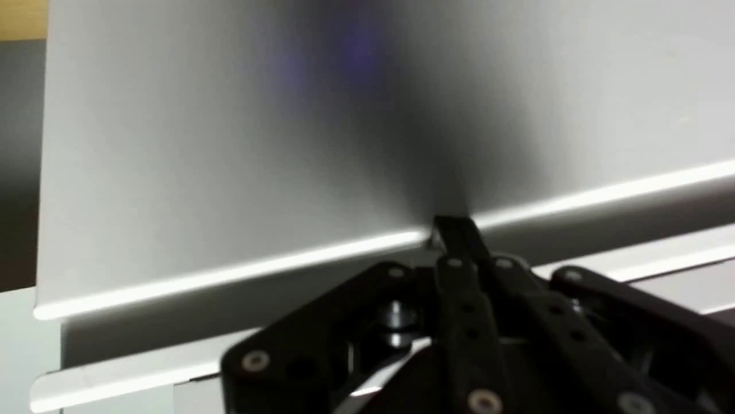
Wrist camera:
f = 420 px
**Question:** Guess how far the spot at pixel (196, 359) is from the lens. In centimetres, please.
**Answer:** Somewhere near 14.9 centimetres.

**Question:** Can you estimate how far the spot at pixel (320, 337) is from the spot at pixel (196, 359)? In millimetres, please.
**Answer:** Around 80 millimetres, point to point.

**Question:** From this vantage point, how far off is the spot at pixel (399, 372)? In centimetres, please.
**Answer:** The camera is 8.8 centimetres from the spot at pixel (399, 372).

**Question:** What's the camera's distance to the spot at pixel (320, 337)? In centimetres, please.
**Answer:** About 9.3 centimetres.

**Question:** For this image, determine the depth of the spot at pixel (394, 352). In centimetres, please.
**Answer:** I'd estimate 12.1 centimetres.

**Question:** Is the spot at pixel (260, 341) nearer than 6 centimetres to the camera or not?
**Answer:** No.

